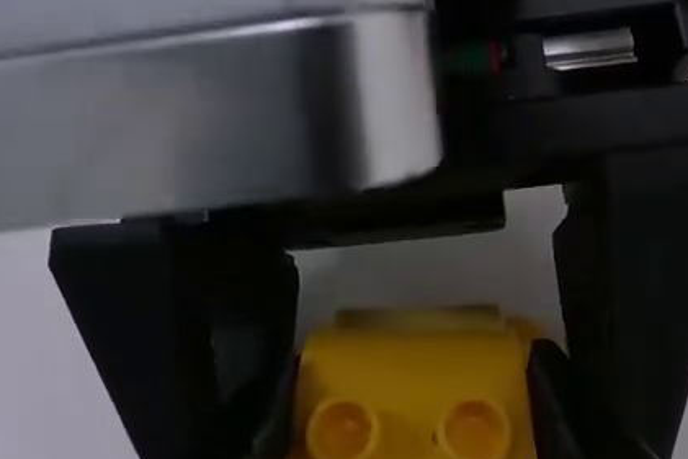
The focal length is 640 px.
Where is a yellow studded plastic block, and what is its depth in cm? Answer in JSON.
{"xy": [448, 409], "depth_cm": 7.2}
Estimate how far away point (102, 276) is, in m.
0.093
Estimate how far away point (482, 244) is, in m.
0.165
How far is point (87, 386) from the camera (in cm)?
15.0
